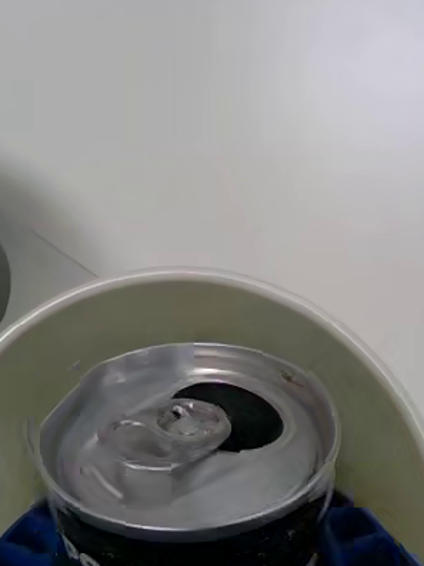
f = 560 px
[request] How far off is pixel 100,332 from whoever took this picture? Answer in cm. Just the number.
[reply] 26.3
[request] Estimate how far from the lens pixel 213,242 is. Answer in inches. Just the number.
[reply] 18.9
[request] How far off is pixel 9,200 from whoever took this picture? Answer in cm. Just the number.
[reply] 49.6
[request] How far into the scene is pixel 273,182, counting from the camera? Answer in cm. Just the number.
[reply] 49.5
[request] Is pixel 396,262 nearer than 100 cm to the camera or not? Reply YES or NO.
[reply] YES.
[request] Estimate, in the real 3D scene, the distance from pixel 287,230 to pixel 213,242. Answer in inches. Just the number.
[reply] 2.5
